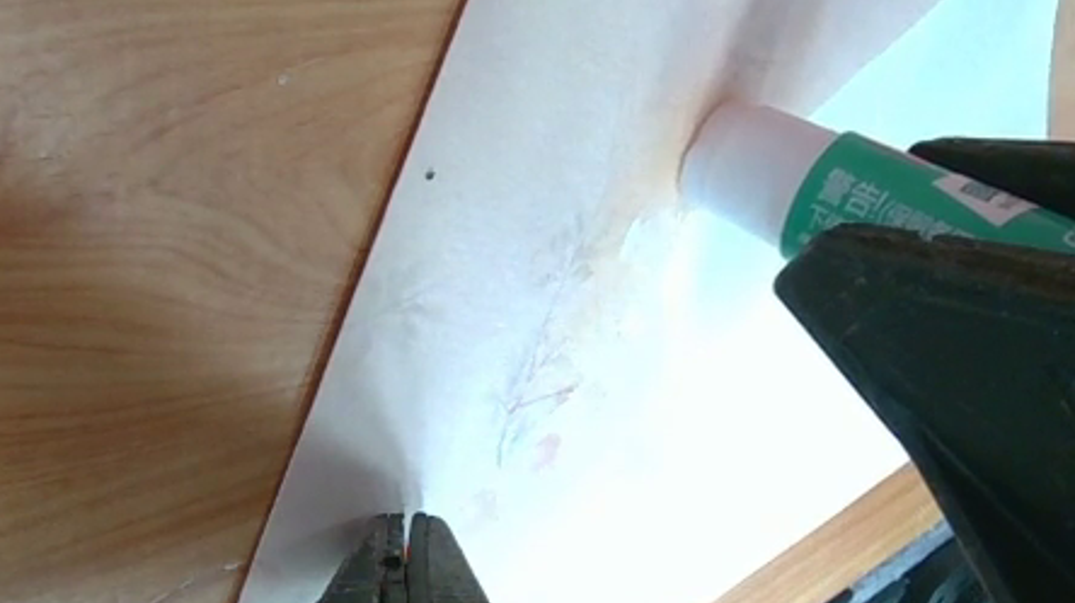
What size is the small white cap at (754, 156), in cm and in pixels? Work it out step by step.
Actual size ≈ 1.6 cm
Opposite edges: (725, 216), (777, 112)
Size in pixels = sqrt((777 - 725)^2 + (216 - 112)^2) = 116 px
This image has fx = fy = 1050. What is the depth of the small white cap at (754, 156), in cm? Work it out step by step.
Depth = focal length * actual size / size in pixels = 1050 * 1.6 / 116 = 14.5 cm
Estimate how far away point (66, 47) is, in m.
0.09
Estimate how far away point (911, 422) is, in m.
0.13
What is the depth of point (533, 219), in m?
0.14
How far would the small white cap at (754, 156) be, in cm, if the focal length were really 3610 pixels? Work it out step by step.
Depth = focal length * actual size / size in pixels = 3610 * 1.6 / 116 = 49.8 cm
